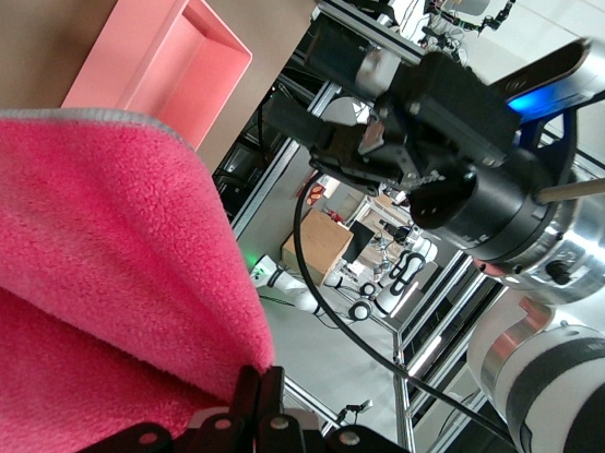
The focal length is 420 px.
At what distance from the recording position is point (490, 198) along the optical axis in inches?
10.39

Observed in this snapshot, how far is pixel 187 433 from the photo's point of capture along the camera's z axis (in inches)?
4.65

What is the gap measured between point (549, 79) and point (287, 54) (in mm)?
950

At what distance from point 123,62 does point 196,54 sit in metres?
0.230

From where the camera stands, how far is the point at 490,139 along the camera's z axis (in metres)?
0.235

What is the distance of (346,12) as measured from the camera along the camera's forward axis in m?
1.056

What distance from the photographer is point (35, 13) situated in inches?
18.93

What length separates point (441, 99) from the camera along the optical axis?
9.04 inches

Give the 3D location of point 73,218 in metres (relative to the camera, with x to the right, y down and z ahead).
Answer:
(-0.090, -0.003, 0.163)

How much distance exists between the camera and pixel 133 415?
6.15 inches

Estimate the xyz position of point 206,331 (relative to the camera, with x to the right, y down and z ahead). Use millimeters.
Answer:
(-37, 40, 160)

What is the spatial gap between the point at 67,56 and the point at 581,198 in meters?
0.599

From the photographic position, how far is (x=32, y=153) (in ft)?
0.547

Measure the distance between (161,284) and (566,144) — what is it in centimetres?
25.7

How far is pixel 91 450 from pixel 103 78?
0.576m

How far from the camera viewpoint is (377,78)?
0.250m

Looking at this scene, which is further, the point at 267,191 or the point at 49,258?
the point at 267,191

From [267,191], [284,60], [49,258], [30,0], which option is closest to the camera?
[49,258]

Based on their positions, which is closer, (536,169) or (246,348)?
(246,348)

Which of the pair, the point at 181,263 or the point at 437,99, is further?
the point at 437,99

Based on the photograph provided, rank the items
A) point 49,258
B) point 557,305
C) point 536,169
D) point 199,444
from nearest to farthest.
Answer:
point 199,444
point 49,258
point 536,169
point 557,305

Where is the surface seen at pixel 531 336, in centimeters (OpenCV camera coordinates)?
(16.7, 8.0, 31.2)

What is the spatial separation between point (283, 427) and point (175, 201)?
94 mm
